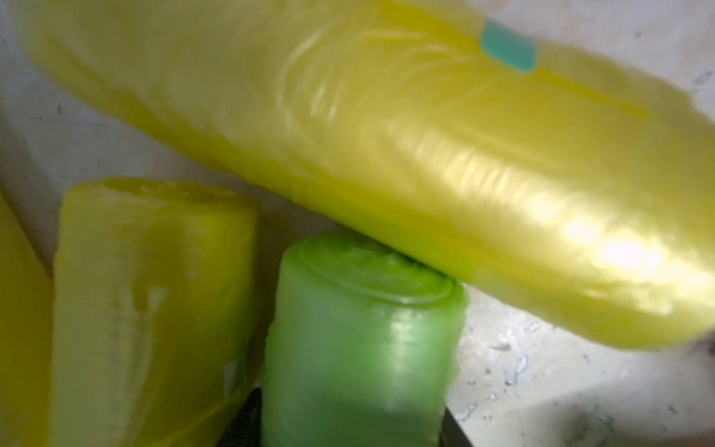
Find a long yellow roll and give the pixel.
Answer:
(398, 141)

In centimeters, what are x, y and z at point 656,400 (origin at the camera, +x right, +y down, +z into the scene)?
(9.4, 5.2, 10.4)

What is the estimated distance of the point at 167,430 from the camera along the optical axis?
7.2 cm

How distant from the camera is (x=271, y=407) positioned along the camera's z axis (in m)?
0.071

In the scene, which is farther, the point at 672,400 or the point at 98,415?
the point at 672,400

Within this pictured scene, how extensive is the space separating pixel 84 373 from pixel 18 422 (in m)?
0.049

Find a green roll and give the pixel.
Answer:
[359,352]

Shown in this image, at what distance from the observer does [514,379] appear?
0.352 ft

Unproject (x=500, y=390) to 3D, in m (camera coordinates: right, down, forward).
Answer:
(0.047, 0.052, 0.108)

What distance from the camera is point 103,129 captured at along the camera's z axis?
10.9 cm

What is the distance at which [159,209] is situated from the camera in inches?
2.74

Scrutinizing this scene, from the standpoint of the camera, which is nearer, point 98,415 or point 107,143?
point 98,415

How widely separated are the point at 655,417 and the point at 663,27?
10.9cm

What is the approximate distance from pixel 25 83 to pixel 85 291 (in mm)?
95

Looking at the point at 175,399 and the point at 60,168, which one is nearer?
the point at 175,399

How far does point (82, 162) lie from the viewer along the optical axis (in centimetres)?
11.1

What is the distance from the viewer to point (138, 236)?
0.069 m

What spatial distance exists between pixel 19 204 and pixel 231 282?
0.338 ft

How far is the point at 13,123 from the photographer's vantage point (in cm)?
11.1
